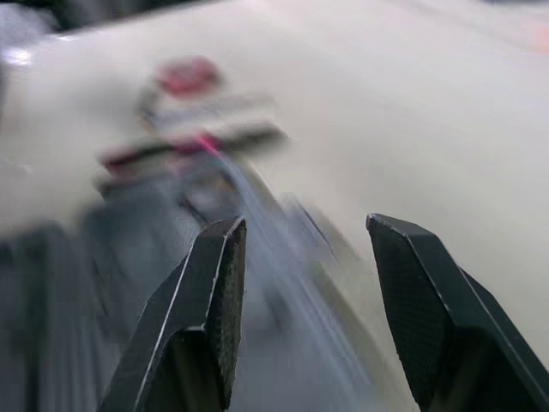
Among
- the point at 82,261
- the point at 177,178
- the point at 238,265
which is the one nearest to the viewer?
the point at 238,265

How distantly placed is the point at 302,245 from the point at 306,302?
0.123ft

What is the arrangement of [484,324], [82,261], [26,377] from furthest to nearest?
[82,261] → [26,377] → [484,324]

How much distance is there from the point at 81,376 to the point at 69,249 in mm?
87

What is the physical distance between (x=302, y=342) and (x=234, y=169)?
144 millimetres

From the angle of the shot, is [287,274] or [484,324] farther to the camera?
[287,274]

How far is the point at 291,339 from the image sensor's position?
6.59 inches

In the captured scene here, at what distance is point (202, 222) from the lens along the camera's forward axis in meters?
0.231

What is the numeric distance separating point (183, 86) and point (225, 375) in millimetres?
358

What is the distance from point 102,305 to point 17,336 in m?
0.047

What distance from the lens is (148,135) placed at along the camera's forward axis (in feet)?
1.090

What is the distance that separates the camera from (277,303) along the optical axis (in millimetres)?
182

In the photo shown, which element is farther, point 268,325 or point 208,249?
point 268,325

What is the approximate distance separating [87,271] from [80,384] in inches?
2.66

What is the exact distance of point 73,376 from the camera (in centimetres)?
16.1

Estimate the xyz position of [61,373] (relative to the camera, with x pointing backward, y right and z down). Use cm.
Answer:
(-16.3, -10.5, 8.3)

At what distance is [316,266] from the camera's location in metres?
0.194

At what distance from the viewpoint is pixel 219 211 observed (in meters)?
0.235

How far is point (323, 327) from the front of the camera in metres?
0.170

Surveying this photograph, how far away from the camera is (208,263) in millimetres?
68

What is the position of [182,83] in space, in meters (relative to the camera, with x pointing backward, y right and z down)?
(-0.369, -0.102, -0.134)

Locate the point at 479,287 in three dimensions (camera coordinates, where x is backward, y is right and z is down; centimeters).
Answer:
(-6.3, 3.9, 1.6)

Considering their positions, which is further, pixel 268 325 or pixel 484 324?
pixel 268 325
